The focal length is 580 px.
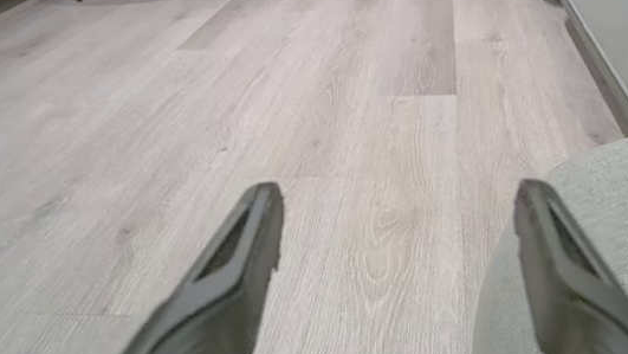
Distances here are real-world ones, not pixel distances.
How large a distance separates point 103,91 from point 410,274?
0.925 meters

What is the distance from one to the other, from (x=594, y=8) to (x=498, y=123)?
0.983 ft

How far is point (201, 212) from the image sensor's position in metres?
0.950

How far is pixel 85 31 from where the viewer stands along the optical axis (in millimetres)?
1813

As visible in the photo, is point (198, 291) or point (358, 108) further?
point (358, 108)

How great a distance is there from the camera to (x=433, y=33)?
148.1 cm

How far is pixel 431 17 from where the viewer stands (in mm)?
1601

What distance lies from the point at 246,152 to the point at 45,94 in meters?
0.617

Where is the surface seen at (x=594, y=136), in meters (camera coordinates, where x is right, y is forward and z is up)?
(0.486, 0.980, 0.066)

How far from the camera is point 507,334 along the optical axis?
0.944ft

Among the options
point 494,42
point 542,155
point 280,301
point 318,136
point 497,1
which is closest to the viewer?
point 280,301

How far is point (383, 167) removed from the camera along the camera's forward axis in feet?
3.223

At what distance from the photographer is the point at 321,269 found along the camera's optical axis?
0.799 meters

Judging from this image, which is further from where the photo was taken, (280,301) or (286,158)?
(286,158)

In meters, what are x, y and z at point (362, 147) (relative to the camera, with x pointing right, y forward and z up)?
(0.087, 1.046, 0.051)

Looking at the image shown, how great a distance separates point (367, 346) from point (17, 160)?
80.4cm

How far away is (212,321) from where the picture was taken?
0.098 meters

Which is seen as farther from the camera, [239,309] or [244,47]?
[244,47]

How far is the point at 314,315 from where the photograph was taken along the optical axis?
2.412ft

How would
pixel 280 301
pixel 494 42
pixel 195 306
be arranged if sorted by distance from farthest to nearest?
1. pixel 494 42
2. pixel 280 301
3. pixel 195 306

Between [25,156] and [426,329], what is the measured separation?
85.3 centimetres

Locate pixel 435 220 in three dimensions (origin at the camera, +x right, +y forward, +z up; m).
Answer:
(0.175, 0.847, -0.064)

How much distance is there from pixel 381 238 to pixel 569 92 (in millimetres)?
565
